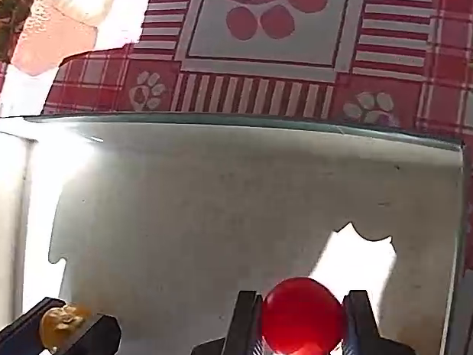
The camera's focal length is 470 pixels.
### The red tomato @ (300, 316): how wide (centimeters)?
Maybe 2.1 centimetres.

